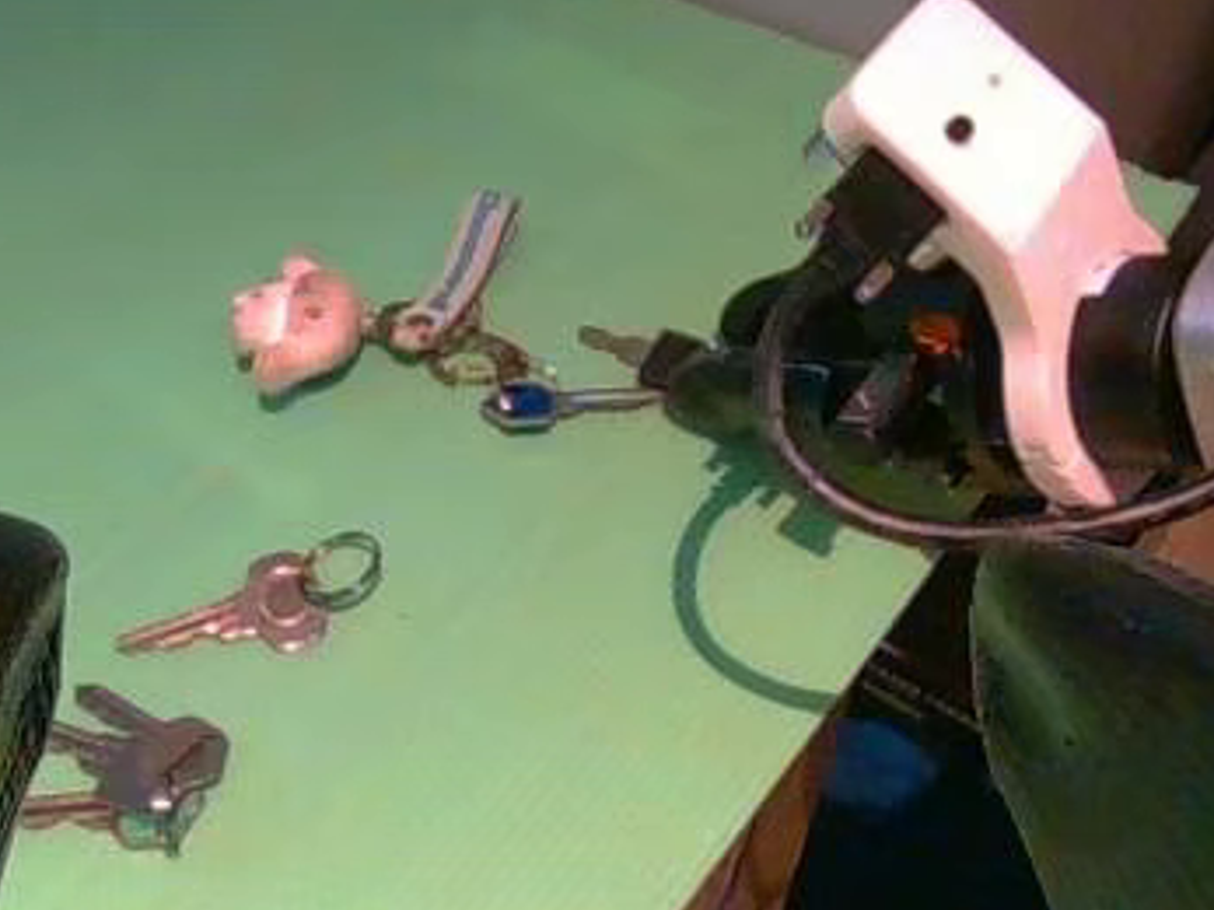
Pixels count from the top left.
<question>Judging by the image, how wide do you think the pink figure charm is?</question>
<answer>37 millimetres.</answer>
